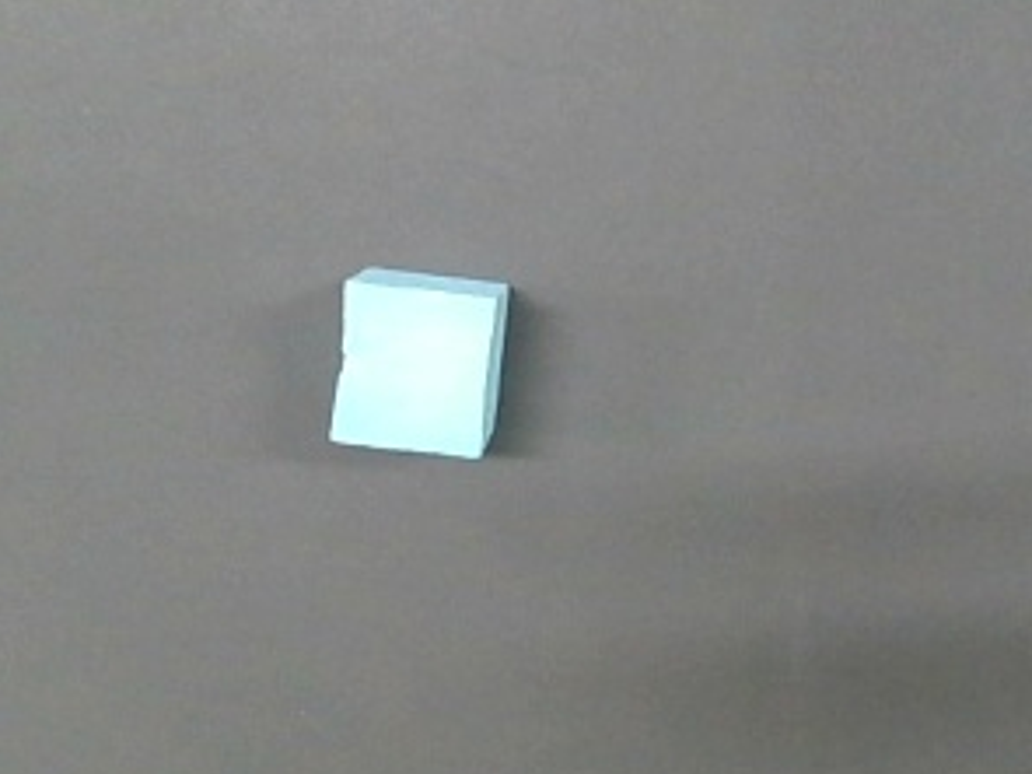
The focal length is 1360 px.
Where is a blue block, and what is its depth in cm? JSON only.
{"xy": [428, 365], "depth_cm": 51.2}
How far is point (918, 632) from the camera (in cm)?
59.3
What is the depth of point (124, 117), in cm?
54.4
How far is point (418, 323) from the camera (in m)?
0.51
